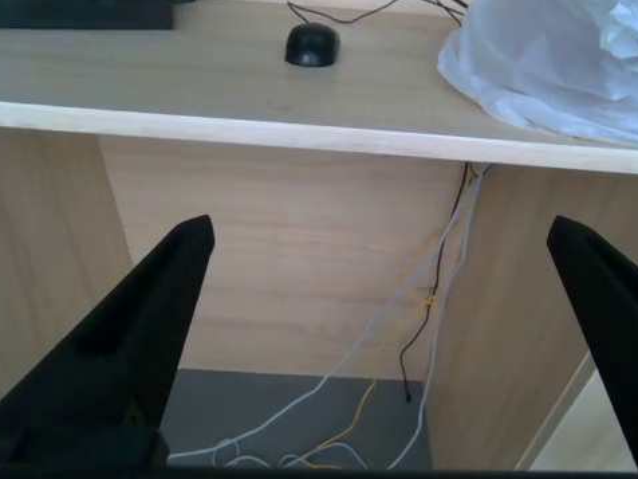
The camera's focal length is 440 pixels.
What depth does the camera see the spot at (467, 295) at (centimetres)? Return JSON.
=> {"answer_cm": 83.5}
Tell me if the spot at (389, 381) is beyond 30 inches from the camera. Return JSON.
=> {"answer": true}
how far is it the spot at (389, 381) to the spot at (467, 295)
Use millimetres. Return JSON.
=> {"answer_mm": 443}
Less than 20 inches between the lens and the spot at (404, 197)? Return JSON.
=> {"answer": false}
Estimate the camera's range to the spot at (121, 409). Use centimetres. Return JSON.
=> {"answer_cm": 7.5}
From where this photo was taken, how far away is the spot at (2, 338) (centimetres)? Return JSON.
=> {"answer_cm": 65.0}
